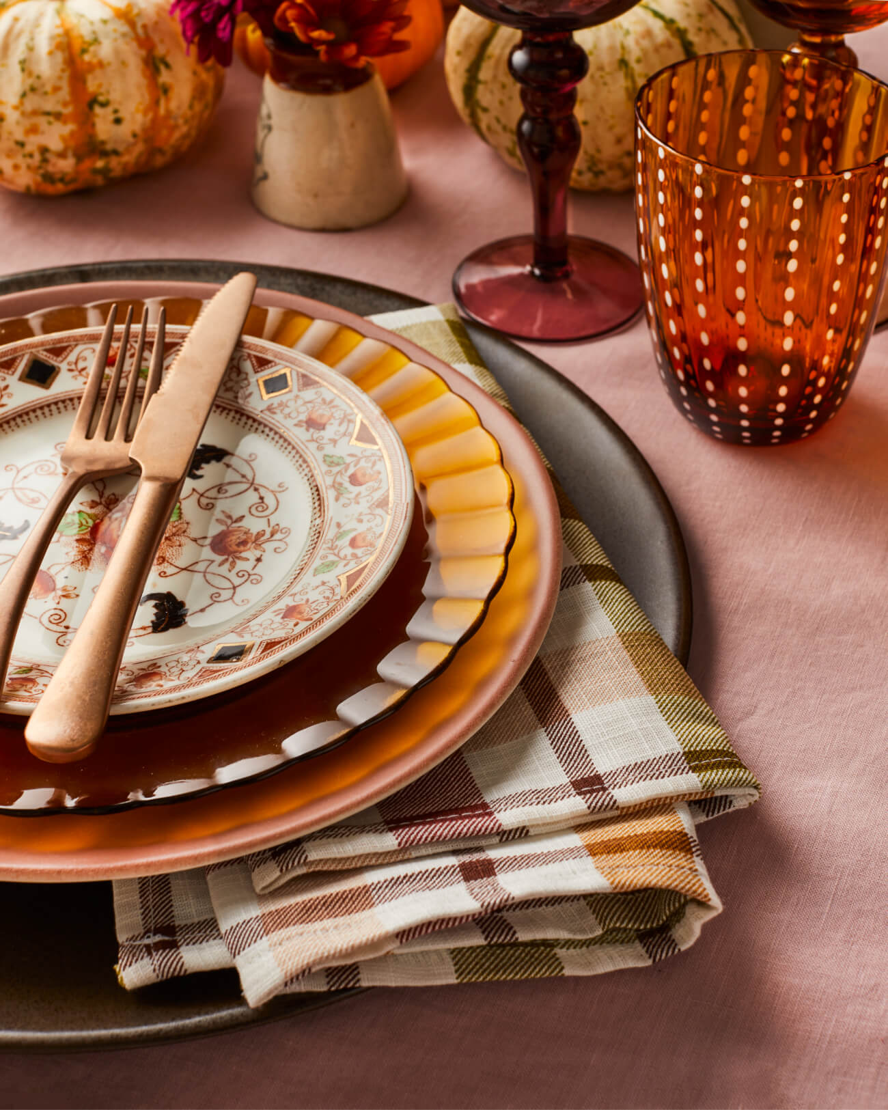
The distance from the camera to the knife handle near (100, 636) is 0.552 m.
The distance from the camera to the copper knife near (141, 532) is 0.586 m.
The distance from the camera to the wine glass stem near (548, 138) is 0.786 m.
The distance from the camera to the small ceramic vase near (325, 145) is 0.856 m.
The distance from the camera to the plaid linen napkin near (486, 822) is 0.558 m.
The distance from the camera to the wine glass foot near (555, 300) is 0.820 m.
